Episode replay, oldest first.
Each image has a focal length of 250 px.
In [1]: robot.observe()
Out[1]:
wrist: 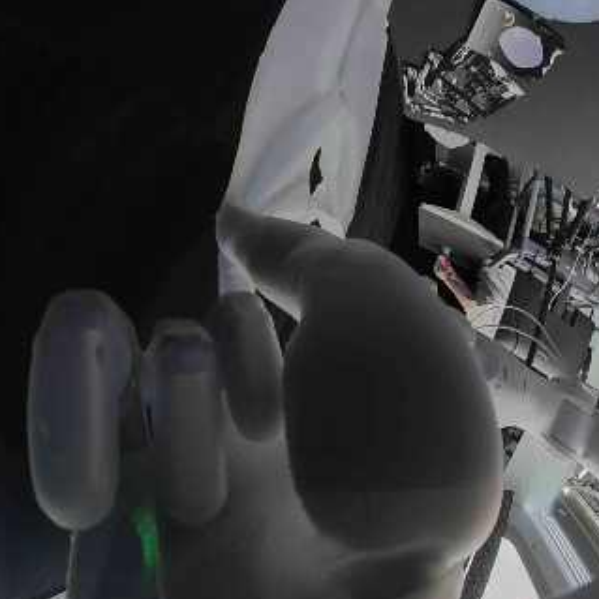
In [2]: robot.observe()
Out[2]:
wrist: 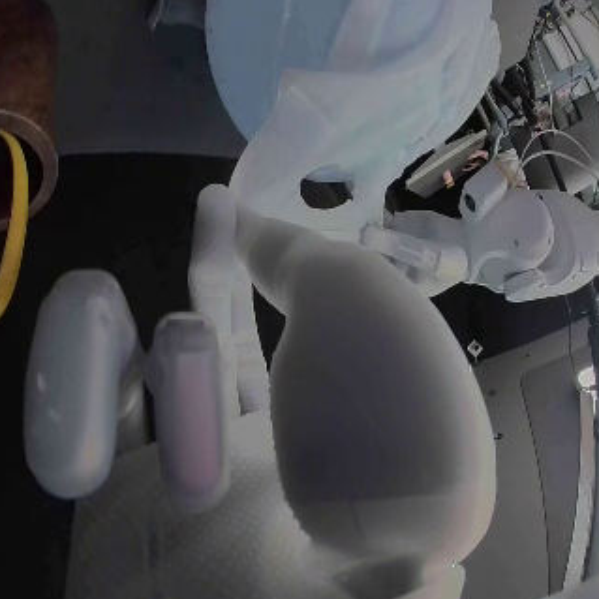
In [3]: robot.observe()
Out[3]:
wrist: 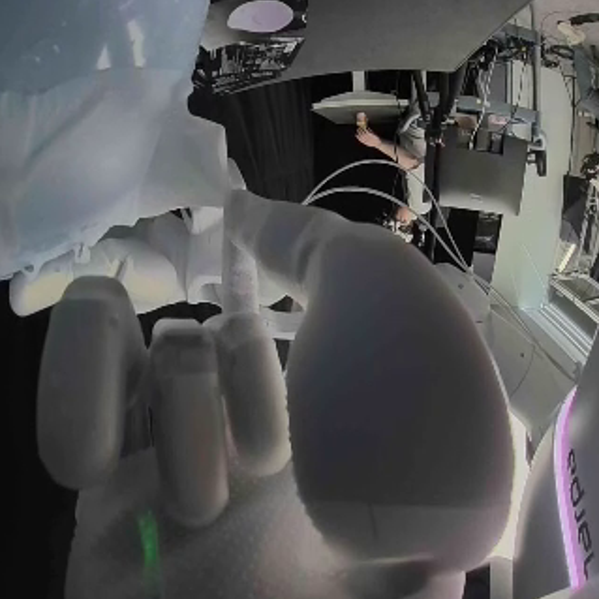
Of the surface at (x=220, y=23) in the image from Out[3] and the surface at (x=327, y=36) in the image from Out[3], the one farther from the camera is the surface at (x=327, y=36) in the image from Out[3].
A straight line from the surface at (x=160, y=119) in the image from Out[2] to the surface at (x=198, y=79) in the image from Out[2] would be 5.8 cm long.
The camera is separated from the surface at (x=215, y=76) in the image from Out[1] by 42.4 cm.
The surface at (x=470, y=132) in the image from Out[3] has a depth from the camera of 99.8 cm.
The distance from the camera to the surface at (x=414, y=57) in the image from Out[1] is 43.5 cm.
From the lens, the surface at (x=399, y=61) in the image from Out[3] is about 40.3 cm away.
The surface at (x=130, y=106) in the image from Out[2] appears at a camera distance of 19.1 cm.
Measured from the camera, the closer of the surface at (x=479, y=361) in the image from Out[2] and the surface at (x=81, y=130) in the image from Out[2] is the surface at (x=81, y=130) in the image from Out[2].
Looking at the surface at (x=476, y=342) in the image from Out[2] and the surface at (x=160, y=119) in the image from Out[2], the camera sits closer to the surface at (x=160, y=119) in the image from Out[2].
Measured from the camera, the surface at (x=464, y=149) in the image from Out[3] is 103.7 cm away.
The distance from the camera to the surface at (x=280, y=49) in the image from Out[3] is 34.0 cm.
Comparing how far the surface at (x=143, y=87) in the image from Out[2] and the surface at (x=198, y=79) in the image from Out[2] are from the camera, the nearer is the surface at (x=143, y=87) in the image from Out[2].
